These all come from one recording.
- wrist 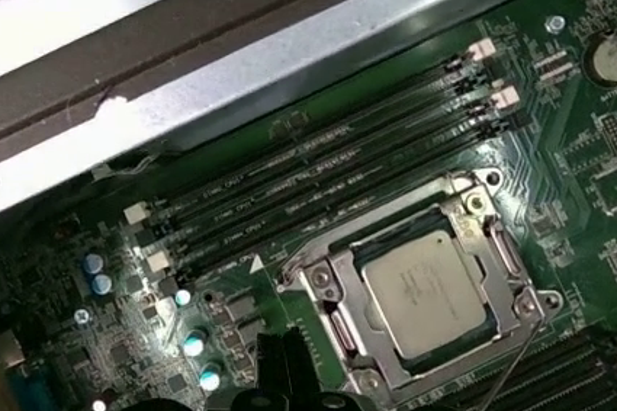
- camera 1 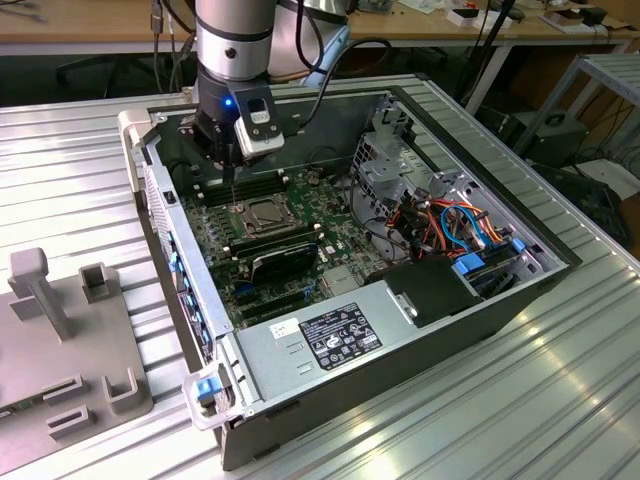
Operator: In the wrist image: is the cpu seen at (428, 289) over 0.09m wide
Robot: no
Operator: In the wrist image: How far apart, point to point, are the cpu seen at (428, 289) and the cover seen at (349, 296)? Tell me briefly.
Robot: Best guess: 0.032m.
